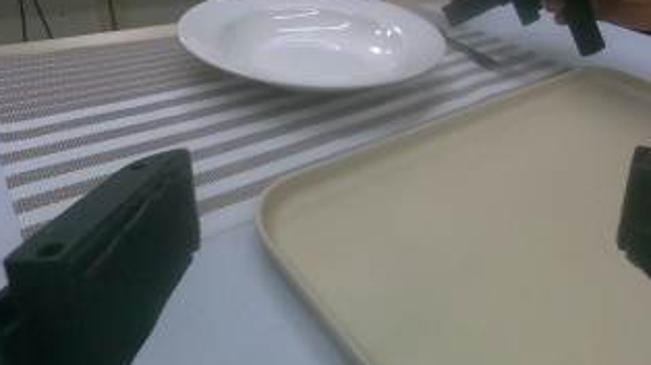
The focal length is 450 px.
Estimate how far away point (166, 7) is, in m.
1.462
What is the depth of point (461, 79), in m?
0.397
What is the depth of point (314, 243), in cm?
21.5
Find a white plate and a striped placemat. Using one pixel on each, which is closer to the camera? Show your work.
White plate: at (301, 38), depth ~ 41.9 cm
Striped placemat: at (90, 106), depth ~ 29.9 cm
Compare the depths: 29.9 < 41.9
Answer: striped placemat
